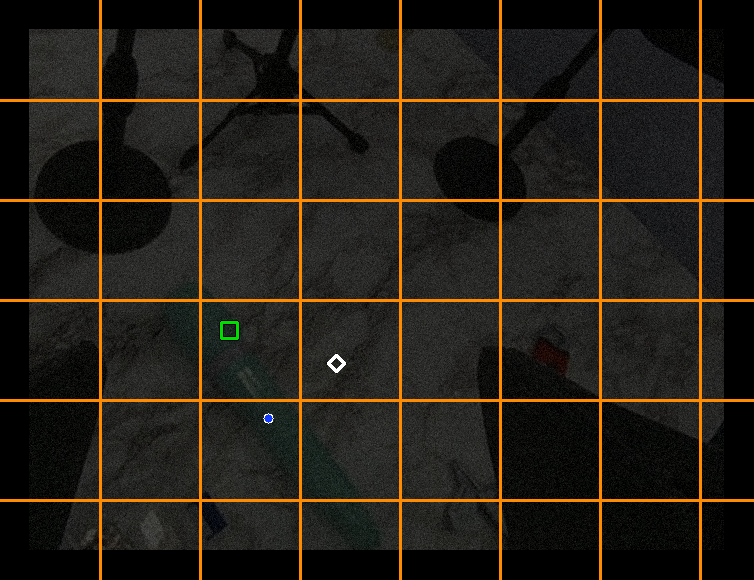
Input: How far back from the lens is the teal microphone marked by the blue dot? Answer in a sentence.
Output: The teal microphone marked by the blue dot lies at roughly 0.461 m from the camera.
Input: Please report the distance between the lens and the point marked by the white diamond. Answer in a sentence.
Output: In this image, the depth of the point marked by the white diamond is roughly 0.544 m.
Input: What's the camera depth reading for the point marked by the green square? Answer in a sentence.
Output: The point marked by the green square lies at roughly 0.471 m from the camera.
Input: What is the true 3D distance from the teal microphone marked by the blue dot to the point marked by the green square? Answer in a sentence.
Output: Taking depth into account, the teal microphone marked by the blue dot and the point marked by the green square are 0.070 m apart.
